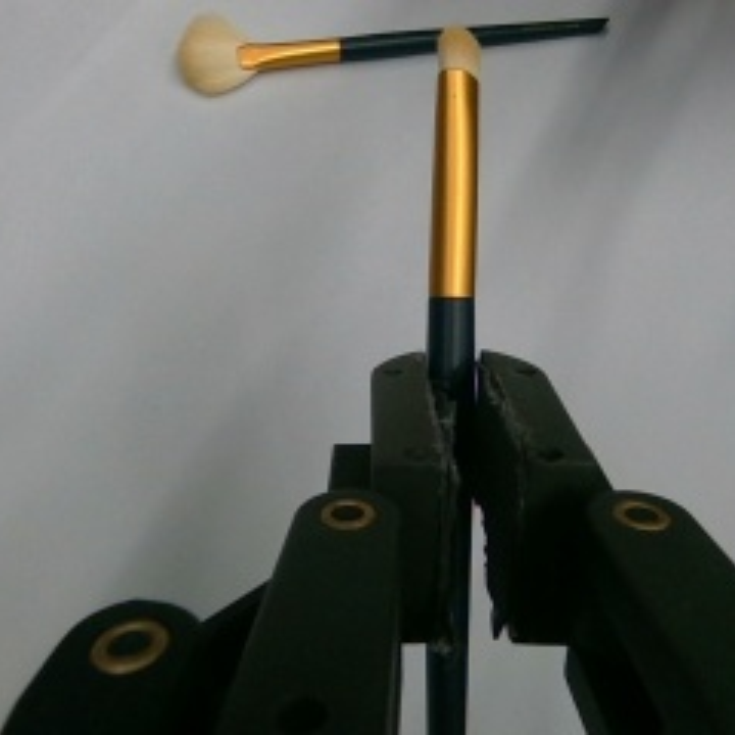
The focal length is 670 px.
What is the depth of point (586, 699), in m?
0.071
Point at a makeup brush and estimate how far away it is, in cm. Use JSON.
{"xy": [222, 59], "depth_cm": 22.6}
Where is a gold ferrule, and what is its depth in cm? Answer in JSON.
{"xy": [454, 93], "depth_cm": 8.8}
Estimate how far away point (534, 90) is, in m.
0.247
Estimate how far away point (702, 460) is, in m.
0.207
